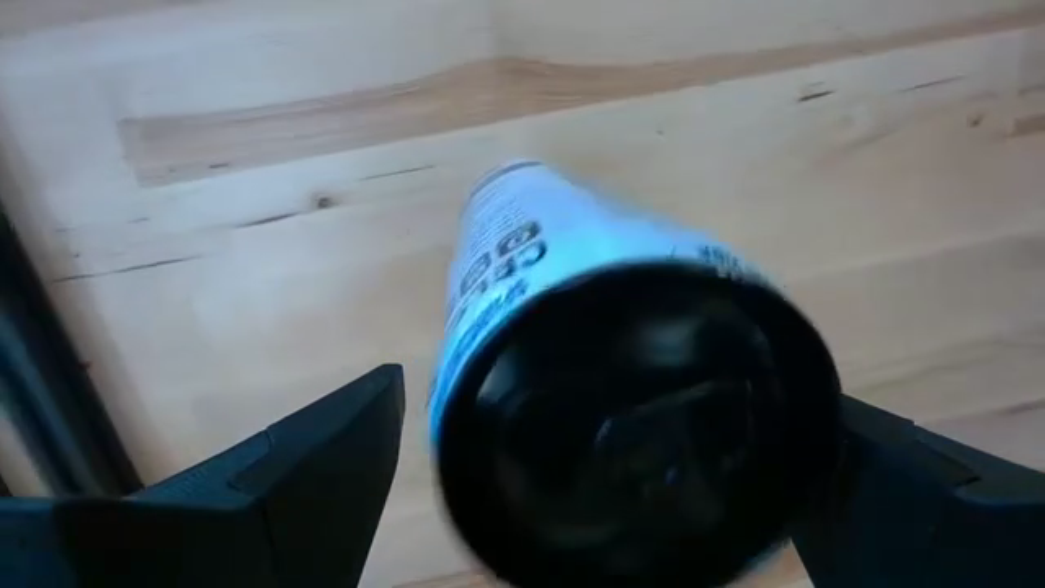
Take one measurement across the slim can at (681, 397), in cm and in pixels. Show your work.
Physical span ≈ 5.6 cm
Opposite edges: (439, 361), (838, 421)
Span in pixels = √((838 - 439)² + (421 - 361)²) = 403 px
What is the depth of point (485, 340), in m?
0.064
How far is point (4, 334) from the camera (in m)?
0.194
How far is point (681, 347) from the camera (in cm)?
6.6
